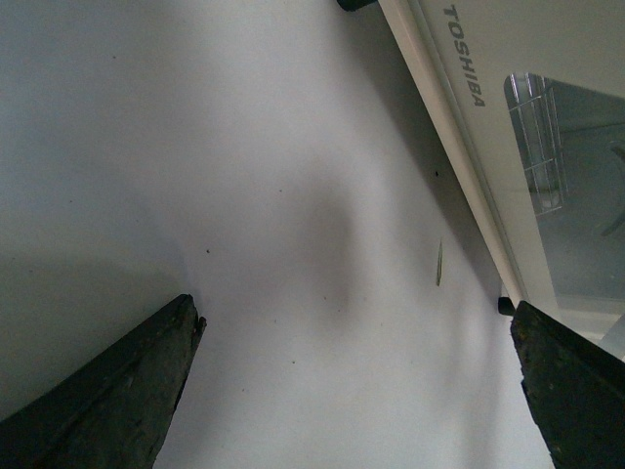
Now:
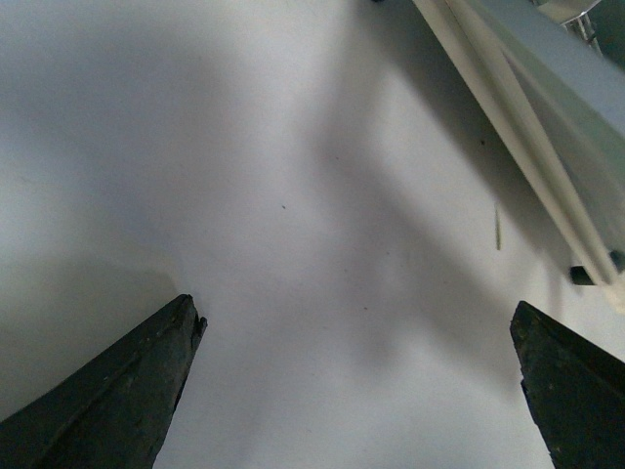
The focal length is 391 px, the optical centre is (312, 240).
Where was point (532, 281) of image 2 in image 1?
[467, 314]
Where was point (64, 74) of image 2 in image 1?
out of view
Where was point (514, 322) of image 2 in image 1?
on the gripper
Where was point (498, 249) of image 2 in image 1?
[437, 285]
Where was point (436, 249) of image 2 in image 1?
[376, 290]
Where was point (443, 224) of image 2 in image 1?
[388, 262]
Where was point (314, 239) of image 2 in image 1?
[241, 291]
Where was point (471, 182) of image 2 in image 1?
[420, 216]
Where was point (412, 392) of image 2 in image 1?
[333, 448]
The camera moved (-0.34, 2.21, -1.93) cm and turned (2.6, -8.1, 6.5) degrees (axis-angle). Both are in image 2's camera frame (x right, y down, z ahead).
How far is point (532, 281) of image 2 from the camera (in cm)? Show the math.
Same point in image 1: (467, 314)
Lens distortion: small
Corrected for the turn = (467, 314) rotated by (-2.6, 8.1, -6.5) degrees = (546, 316)
Shift in y = 316 - 281 = 35 px
Pixels from centre = 316 - 240 = 76 px
Depth = (focal length * move down - pixels from centre * move ahead) / shift = (391 * 2.21 - 76 * (-1.93)) / 35 = (864.11 - (-146.68)) / 35 = 1010.79 / 35 = 28.9 cm
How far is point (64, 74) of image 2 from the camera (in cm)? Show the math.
Same point in image 1: out of view, so can't triangulate
Estimated depth: about 8.8 cm
